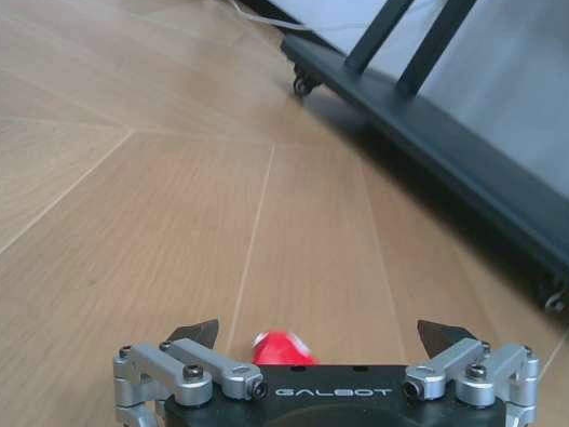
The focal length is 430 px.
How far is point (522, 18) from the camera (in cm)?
92.7
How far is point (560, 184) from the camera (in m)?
0.903
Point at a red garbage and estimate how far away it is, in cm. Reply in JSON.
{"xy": [282, 348], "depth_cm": 22.9}
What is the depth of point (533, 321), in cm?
51.8
